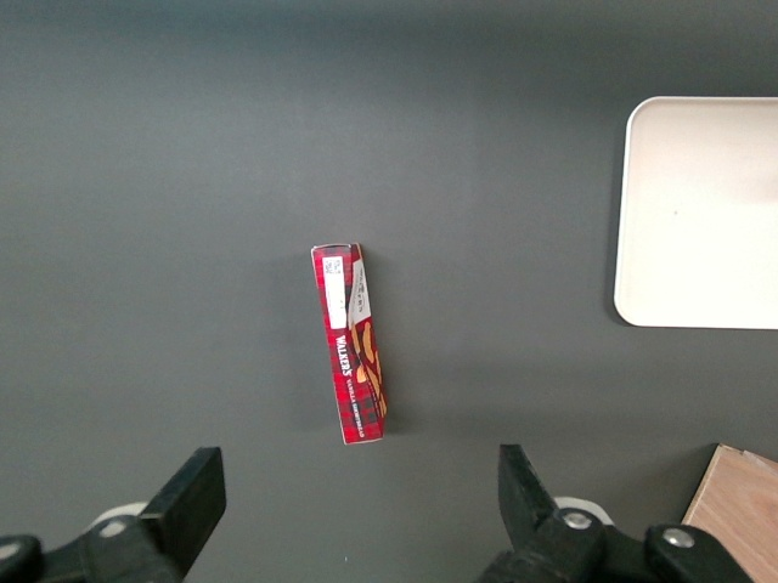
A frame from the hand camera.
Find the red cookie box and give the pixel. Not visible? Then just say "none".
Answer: 350,345
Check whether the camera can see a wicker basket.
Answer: No.
